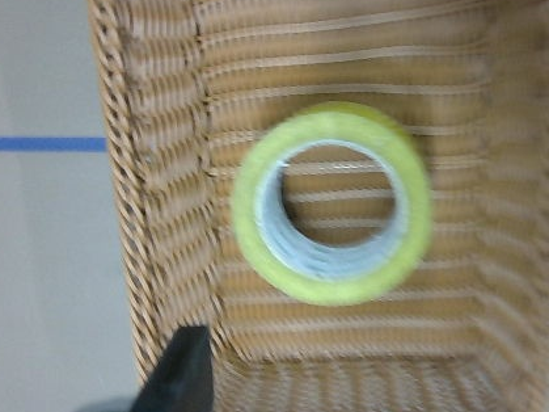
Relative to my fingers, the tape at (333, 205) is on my left.
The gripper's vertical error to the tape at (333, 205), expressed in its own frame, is 0.021 m down.
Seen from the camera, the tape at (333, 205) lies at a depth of 0.395 m.
